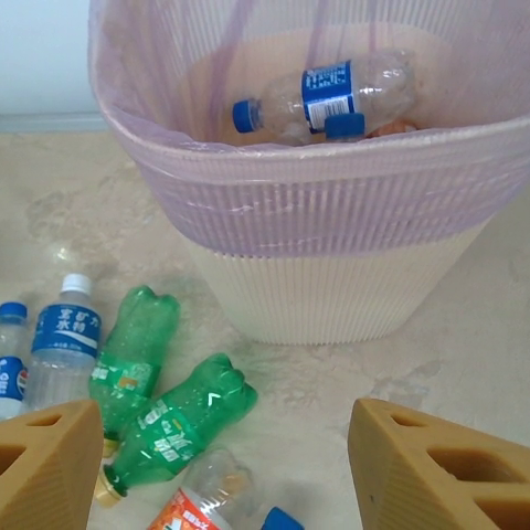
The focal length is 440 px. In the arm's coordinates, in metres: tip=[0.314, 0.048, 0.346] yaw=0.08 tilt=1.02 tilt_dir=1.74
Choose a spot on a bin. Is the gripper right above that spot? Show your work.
Bin: at (336, 276)
Spot straight below the gripper: (279, 498)
Error right in the image: about 0.050 m
Error up in the image: about 0.120 m
Image right, in the arm's axes = (cos(yaw), sin(yaw)) = (cos(0.08), sin(0.08)) = (0.997, 0.080)
Image up, in the arm's axes = (-sin(yaw), cos(yaw)) = (-0.080, 0.997)
Move = error right * image right + error up * image up = 0.050 * (0.997, 0.080) + 0.120 * (-0.080, 0.997) = (0.040, 0.124) m
Target = tip + move = (0.314, 0.048) + (0.040, 0.124) = (0.354, 0.172) m
Distance to move = sqrt(0.040^2 + 0.124^2) = 0.130 m
Lined up (within 0.02 m)? 0.130 >= 0.02, so no
